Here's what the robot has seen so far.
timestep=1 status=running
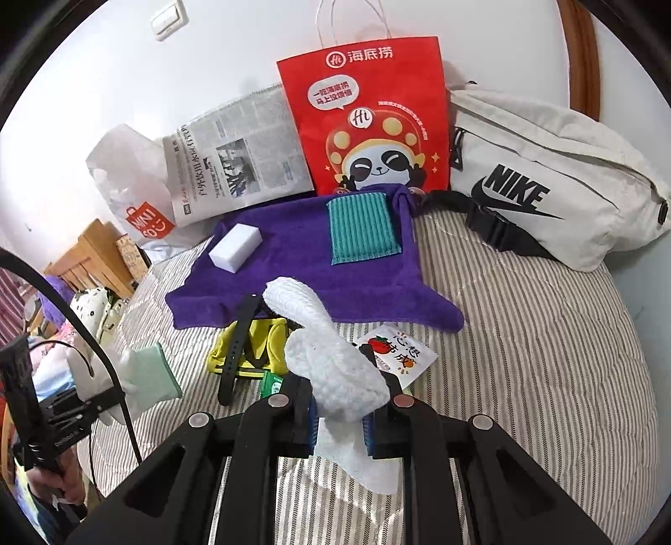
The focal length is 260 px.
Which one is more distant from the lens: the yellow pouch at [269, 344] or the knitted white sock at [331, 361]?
yellow pouch
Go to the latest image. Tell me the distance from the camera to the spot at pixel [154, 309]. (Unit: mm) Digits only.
397
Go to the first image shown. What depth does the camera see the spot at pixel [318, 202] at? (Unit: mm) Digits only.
412
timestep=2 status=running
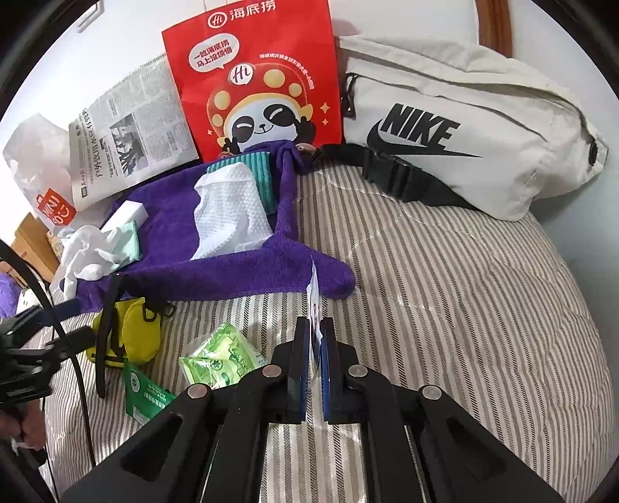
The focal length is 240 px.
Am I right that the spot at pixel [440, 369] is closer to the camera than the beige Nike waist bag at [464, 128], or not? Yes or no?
yes
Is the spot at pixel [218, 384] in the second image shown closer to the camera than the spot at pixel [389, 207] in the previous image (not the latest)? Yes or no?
yes
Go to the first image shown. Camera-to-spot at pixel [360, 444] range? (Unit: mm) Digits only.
84
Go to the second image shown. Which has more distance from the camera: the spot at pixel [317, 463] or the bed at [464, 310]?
bed at [464, 310]
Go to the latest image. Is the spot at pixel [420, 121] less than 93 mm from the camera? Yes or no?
no
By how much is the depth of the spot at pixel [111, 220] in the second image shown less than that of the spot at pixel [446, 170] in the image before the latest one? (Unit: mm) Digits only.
92
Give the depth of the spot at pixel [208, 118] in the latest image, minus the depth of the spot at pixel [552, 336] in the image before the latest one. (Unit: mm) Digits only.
69
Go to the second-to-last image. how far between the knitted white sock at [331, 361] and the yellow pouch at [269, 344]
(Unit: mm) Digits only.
185
